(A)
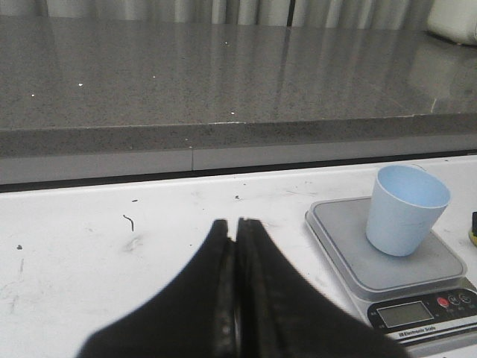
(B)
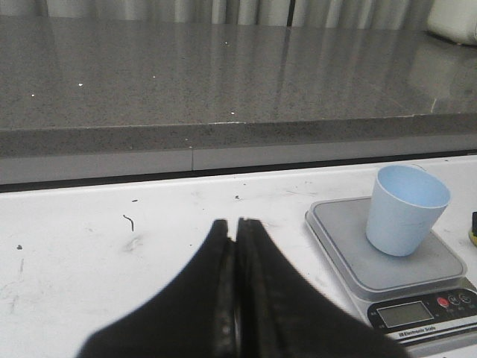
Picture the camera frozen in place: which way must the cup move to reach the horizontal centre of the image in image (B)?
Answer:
left
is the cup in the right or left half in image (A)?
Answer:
right
